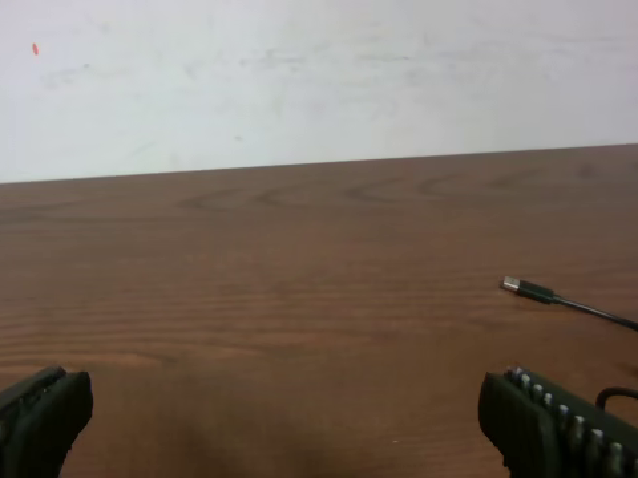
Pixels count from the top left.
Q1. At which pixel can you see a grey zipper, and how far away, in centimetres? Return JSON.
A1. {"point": null, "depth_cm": null}

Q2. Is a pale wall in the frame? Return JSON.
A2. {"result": true}

